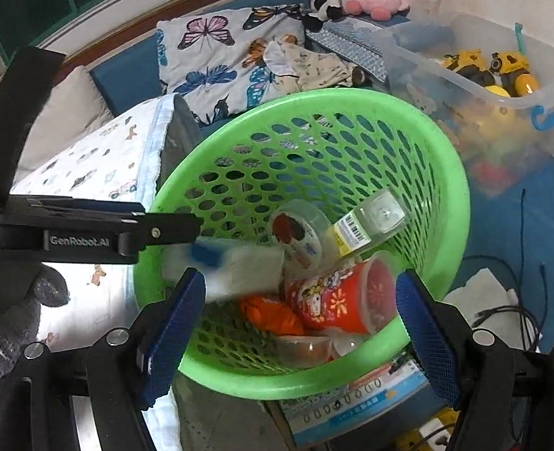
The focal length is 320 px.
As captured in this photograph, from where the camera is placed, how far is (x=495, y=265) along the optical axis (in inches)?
17.42

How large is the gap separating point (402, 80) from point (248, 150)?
491 mm

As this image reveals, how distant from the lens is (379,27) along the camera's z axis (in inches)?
31.19

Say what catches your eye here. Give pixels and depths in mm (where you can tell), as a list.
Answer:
- clear bottle [364,224]
- red cup [344,295]: 281 mm
- orange wrapper [272,314]: 291 mm

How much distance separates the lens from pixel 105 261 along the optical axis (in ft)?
0.412

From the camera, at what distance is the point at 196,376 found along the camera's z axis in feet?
0.565

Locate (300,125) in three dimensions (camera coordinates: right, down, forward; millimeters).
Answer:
(24, -101, 309)

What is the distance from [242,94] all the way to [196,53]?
0.262m

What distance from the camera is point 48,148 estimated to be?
101.5cm

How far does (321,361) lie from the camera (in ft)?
0.988

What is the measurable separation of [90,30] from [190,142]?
165.3 centimetres

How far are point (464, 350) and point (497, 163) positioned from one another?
1.812 feet

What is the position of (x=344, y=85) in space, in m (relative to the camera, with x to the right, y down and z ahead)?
(0.211, -0.441, 0.913)

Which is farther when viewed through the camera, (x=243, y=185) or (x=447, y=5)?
(x=447, y=5)

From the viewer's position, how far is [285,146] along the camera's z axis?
33.0cm

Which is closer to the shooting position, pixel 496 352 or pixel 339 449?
pixel 496 352

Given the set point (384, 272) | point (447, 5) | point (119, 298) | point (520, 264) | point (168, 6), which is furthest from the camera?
point (168, 6)

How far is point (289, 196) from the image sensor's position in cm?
38.0
